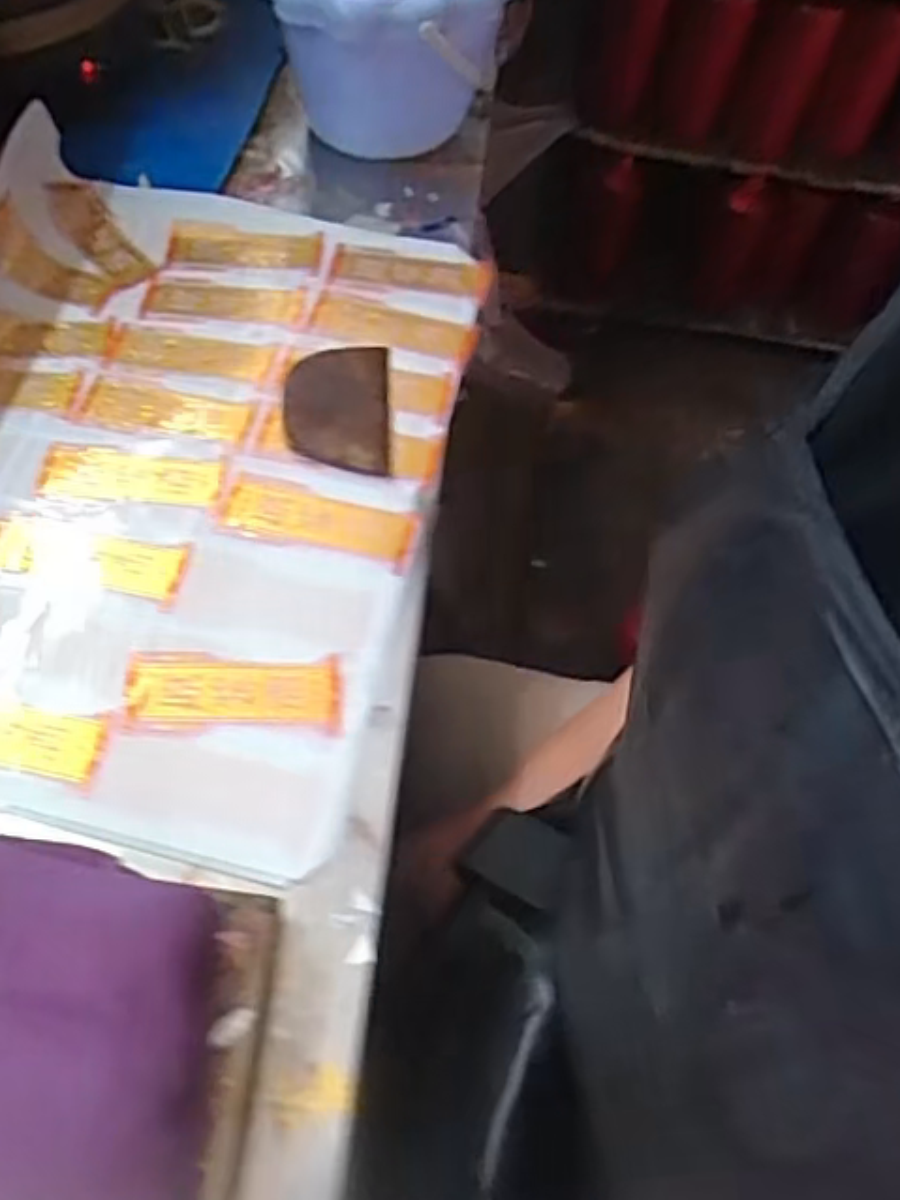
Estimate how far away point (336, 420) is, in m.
0.547
